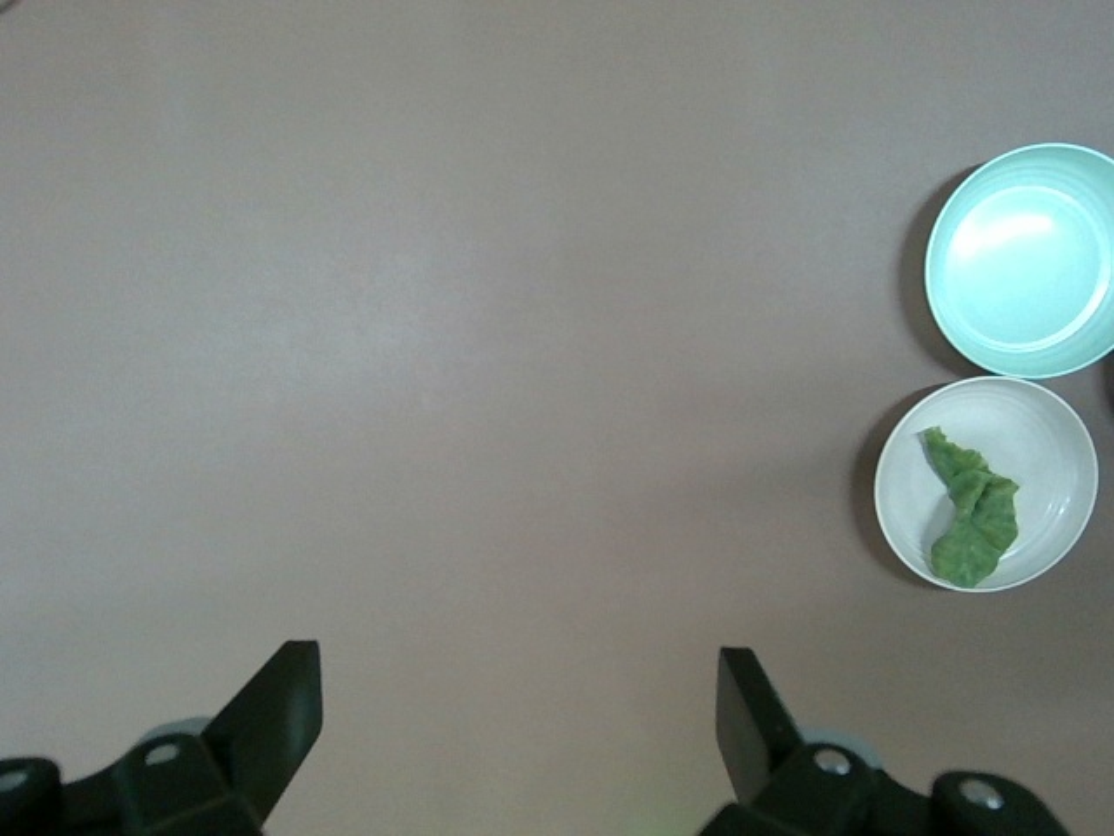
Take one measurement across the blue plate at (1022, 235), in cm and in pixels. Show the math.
Actual size ≈ 19.6 cm
Edges: (1020, 148), (1020, 377)
Apparent size = 377 − 148 = 229 px
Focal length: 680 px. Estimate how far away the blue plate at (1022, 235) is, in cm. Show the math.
Depth = focal length × actual size / apparent size = 680 × 19.6 / 229 = 58.2 cm
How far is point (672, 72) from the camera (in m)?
0.588
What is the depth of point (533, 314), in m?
0.616
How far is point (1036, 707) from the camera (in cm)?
65.0
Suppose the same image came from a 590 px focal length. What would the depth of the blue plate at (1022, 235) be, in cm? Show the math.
Depth = focal length × actual size / apparent size = 590 × 19.6 / 229 = 50.5 cm
